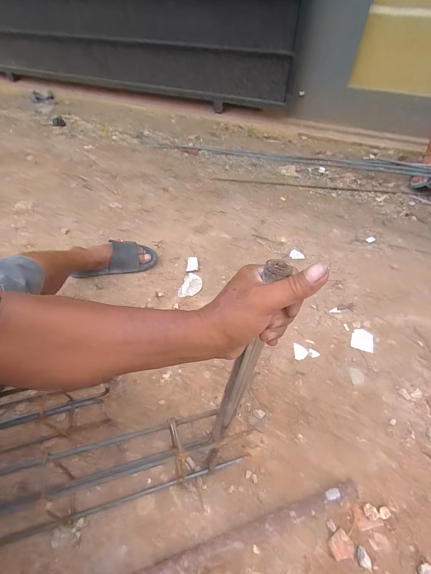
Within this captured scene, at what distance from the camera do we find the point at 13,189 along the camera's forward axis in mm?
1183

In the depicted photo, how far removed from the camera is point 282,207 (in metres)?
1.06

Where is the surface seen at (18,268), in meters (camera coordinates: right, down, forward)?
(-0.343, -0.033, 0.483)

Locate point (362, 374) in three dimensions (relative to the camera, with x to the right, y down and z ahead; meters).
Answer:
(0.327, 0.194, 0.618)

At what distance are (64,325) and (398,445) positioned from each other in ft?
2.01

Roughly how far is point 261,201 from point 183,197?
0.32m

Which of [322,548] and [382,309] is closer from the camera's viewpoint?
[322,548]

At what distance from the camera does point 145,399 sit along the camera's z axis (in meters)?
0.57

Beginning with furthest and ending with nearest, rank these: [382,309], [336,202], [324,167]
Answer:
[324,167] > [336,202] > [382,309]

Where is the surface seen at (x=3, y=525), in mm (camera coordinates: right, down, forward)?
(-338, 379, 441)

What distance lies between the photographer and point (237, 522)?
0.44m

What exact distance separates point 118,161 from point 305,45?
993mm

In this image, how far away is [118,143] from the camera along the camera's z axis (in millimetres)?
1488

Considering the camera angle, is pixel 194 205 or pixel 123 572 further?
pixel 194 205

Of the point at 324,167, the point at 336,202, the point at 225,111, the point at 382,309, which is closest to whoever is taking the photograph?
the point at 382,309

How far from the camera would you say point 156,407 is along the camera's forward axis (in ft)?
1.84

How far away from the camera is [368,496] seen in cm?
46.7

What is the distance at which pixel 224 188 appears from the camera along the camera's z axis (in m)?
1.15

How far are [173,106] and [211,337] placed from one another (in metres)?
1.77

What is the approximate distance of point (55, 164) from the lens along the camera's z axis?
52.37 inches

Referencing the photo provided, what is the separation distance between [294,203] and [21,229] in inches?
39.48

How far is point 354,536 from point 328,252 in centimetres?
68.5
